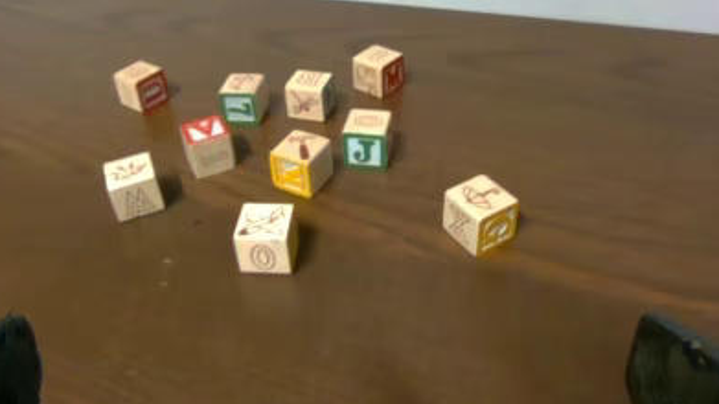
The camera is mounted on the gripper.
Prompt: If someone looked at this image through the back of the sheet, on which side of the block located at x=482, y=206 would they see the red-faced cube located at x=142, y=90, left or right?
Response: Right

Prompt: If the frame were rotated by one half-turn, where would the red-faced cube located at x=142, y=90 sit relative to the block located at x=482, y=206, right or left?
Response: Right

Prompt: Would the red-faced cube located at x=142, y=90 take up more of the picture if it were relocated to the block located at x=482, y=206's position?
Response: Yes

